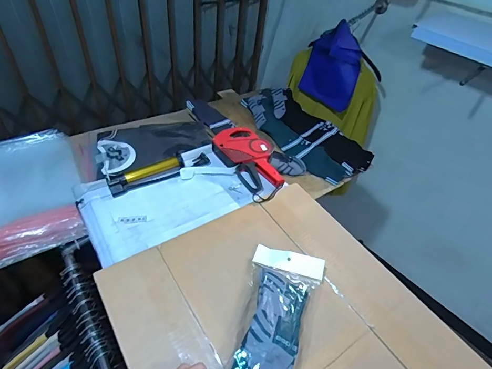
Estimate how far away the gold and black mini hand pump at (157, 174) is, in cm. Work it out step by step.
Opposite edges: (109, 189), (205, 155)
Actual span ≈ 25.5 cm
Span in pixels = sqrt((205 - 109)^2 + (189 - 155)^2) = 102 px
Focal length ≈ 330 px
Distance from the camera = focal length * actual span / span in pixels = 330 * 25.5 / 102 = 82.5 cm
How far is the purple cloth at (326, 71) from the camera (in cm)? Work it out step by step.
Opposite edges: (346, 20), (320, 102)
Actual span ≈ 37.0 cm
Span in pixels = sqrt((346 - 320)^2 + (102 - 20)^2) = 86 px
Distance from the camera = focal length * actual span / span in pixels = 330 * 37.0 / 86 = 142.0 cm
